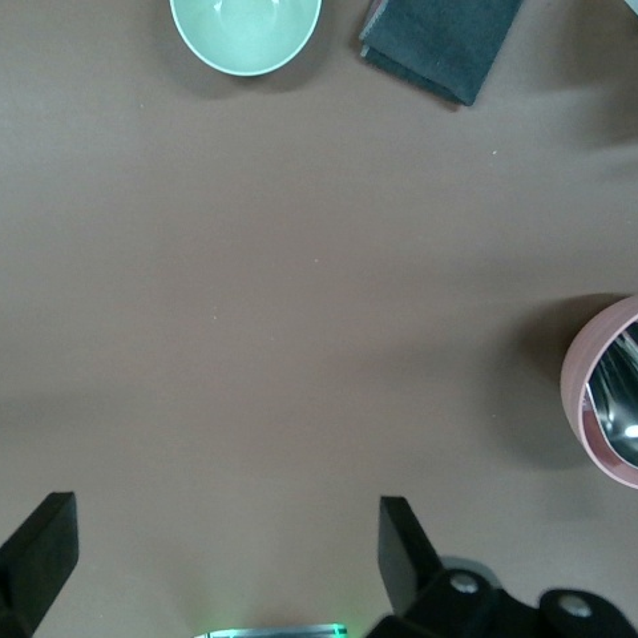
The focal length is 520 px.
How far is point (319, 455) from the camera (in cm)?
57.2
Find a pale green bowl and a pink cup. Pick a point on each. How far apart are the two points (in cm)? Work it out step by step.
Pale green bowl: at (241, 36), depth ≈ 45.0 cm
Pink cup: at (601, 331), depth ≈ 48.1 cm
Gap across the image ≈ 42.7 cm
Depth gap = 48.1 − 45.0 = 3.1 cm
Total distance = √(gap across the image² + depth gap²) = √(42.7² + 3.1²) = 42.8 cm
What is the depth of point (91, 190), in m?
0.495
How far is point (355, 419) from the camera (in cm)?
56.1
